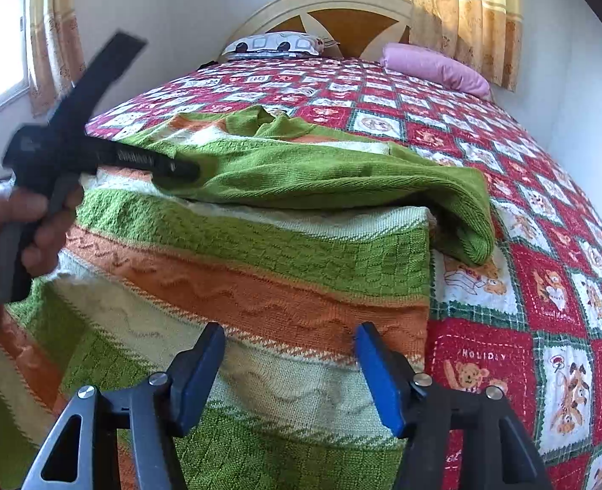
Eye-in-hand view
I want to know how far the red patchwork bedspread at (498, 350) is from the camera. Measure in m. 0.111 m
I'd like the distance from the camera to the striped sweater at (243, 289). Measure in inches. 5.2 in
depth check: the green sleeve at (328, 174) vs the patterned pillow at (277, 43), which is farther the patterned pillow
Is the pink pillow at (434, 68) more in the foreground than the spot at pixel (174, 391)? no
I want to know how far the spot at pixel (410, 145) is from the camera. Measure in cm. 32.9 cm
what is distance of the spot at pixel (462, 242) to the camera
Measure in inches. 6.3 in
